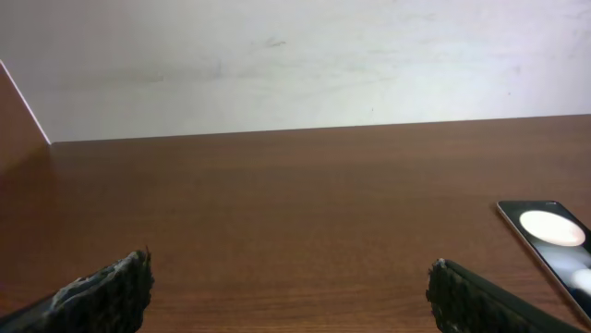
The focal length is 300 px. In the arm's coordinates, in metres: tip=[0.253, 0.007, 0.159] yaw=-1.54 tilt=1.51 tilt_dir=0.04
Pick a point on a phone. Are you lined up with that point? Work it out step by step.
Phone: pixel (552, 232)
Spot straight below the gripper: below the picture
Gap right in the picture ≈ 0.267 m
Gap up in the picture ≈ 0.181 m
Picture right, in the arm's axes = (cos(yaw), sin(yaw)) = (cos(-1.54), sin(-1.54)) = (0.031, -1.000)
Picture up, in the arm's axes = (-sin(yaw), cos(yaw)) = (1.000, 0.031)
Move = gap right × picture right + gap up × picture up = 0.267 × (0.031, -1.000) + 0.181 × (1.000, 0.031) = (0.189, -0.261) m
Target = tip + move = (0.253, 0.007) + (0.189, -0.261) = (0.442, -0.254) m
Length of the move = √(0.189² + (-0.261)²) = 0.322 m
Lined up (within 0.02 m)? 0.322 ≥ 0.02, so no
